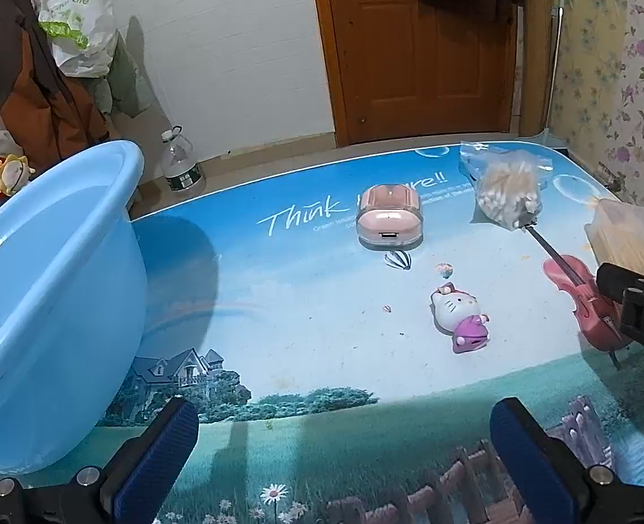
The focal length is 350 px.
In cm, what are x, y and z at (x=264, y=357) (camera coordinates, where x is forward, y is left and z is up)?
(17.3, 3.0, -4.9)

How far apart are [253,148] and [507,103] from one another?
128.3 centimetres

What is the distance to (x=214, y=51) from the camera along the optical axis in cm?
123.6

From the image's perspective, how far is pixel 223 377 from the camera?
0.551ft

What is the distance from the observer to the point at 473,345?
0.150 m

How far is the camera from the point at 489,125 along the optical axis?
155.7 centimetres

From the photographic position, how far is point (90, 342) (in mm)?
127

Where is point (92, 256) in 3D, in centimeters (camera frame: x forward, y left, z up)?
(12.1, 9.4, 0.5)

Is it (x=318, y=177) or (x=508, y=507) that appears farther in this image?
(x=318, y=177)

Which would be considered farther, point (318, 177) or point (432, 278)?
point (318, 177)

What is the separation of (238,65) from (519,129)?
136.8cm

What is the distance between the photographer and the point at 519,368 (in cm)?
14.3

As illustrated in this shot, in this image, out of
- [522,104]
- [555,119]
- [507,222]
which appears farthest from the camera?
[522,104]

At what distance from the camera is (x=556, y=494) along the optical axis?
5.2 cm

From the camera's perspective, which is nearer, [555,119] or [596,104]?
[596,104]

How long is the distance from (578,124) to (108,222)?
5.372 feet

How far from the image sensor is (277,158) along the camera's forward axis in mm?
1601

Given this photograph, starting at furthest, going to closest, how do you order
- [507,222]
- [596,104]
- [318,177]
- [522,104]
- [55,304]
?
[522,104], [596,104], [318,177], [507,222], [55,304]

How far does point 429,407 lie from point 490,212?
0.144 m

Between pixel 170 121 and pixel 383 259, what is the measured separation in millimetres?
1552

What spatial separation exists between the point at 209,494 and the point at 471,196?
26.2 cm

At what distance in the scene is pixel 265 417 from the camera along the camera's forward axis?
14.8 centimetres

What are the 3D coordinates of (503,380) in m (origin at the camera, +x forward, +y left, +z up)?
(0.140, -0.085, -0.054)
